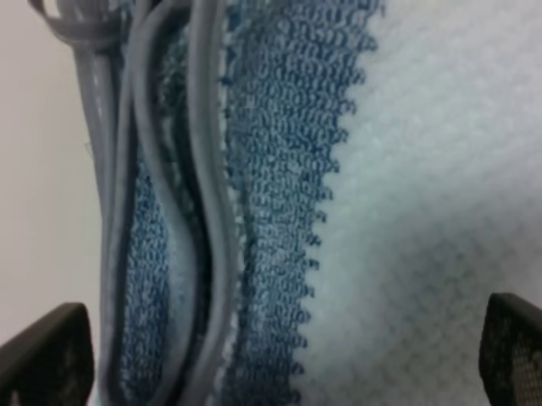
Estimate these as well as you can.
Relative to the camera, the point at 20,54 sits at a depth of 6.3 inches.
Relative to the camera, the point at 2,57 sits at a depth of 6.3 inches.
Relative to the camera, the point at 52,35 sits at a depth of 6.2 inches.
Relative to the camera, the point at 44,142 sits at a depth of 6.8 inches.
